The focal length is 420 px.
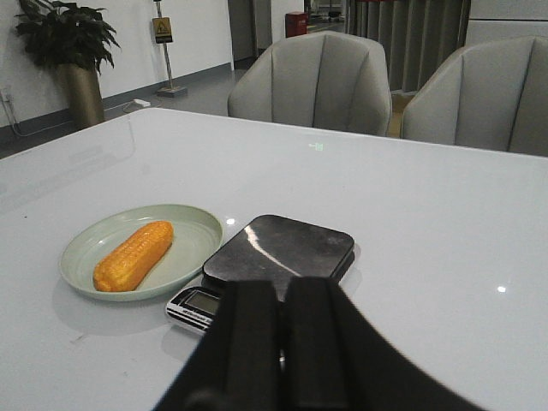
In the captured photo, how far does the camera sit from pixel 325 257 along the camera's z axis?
1.532ft

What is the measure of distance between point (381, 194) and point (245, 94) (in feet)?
2.320

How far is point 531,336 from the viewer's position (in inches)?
15.97

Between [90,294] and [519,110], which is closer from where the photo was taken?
[90,294]

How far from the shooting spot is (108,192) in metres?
0.735

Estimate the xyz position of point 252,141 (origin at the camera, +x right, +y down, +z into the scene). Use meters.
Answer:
(-0.043, -0.119, 0.934)

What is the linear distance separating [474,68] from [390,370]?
114.5 centimetres

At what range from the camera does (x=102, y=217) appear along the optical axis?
65.4cm

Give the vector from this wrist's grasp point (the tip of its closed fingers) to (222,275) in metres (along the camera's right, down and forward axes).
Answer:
(-0.055, 0.053, 0.332)

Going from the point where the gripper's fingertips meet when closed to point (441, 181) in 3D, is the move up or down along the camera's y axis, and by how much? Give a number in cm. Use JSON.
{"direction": "up", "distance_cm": 5.5}

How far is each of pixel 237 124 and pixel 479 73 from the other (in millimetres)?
611

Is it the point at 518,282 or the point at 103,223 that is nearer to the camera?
the point at 518,282

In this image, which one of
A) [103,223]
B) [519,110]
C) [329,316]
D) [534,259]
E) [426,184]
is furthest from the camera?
[519,110]

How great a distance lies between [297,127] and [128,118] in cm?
47.4

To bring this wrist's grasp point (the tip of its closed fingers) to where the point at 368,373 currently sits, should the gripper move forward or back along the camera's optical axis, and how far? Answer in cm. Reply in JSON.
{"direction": "back", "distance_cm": 4.2}

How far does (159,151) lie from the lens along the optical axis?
0.902 metres

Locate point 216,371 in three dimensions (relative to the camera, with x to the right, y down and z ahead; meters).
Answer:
(-0.010, 0.032, 0.076)

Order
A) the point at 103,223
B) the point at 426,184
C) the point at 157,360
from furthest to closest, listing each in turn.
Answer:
the point at 426,184, the point at 103,223, the point at 157,360

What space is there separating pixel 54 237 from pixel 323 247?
391 millimetres

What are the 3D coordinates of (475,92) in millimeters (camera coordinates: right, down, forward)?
(508, -255, 1057)

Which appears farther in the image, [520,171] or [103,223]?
[520,171]

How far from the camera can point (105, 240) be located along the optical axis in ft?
1.879

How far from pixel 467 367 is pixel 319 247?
0.184m

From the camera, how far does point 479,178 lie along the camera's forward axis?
2.344 ft

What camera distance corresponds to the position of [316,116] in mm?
1294

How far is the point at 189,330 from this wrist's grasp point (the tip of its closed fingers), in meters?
0.345

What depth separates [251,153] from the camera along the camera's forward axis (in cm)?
86.5
